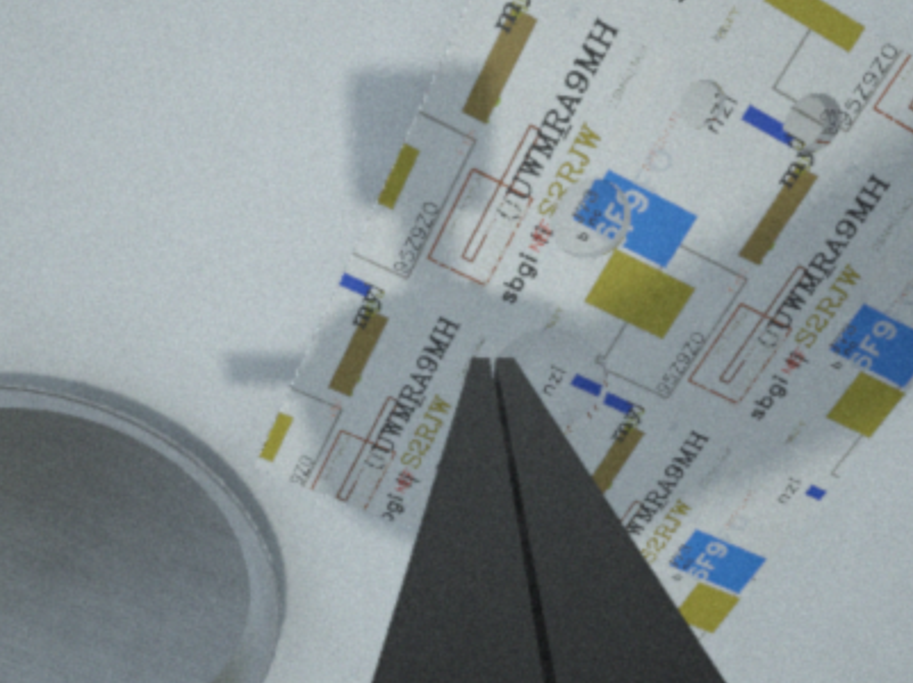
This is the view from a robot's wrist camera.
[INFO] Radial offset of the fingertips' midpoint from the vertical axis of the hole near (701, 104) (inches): 3.4
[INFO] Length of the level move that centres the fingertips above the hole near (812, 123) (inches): 4.4
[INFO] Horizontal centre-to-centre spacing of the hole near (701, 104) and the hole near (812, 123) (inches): 1.3
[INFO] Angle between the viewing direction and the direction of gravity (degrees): 23
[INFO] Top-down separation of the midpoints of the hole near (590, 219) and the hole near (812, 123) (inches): 2.7
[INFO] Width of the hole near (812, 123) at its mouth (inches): 0.7
